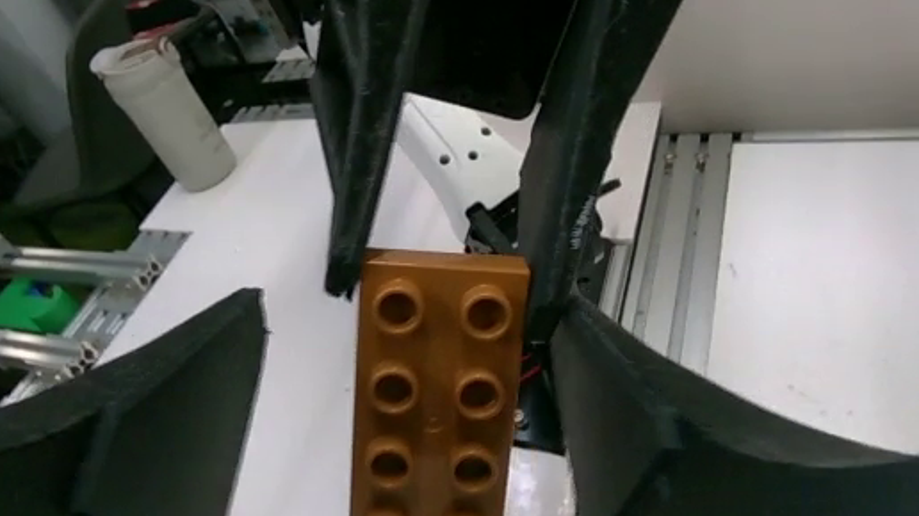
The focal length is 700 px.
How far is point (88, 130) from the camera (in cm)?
173.4
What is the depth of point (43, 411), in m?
0.083
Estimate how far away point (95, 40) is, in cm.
165.6
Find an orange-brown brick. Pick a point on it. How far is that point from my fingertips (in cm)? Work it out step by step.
Where the fingertips would meet: pixel (405, 305), depth ~ 14.9 cm
Orange-brown brick: pixel (442, 314), depth ~ 12.8 cm
Forward = object depth - fingertip depth = 12.8 - 14.9 = -2.1 cm
Right of the fingertips ~ 0.8 cm
Down from the fingertips ~ -0.1 cm
Straight-line distance = sqrt(forward**2 + right**2 + down**2) = sqrt((-2.1)**2 + 0.8**2 + (-0.1)**2) = 2.2 cm
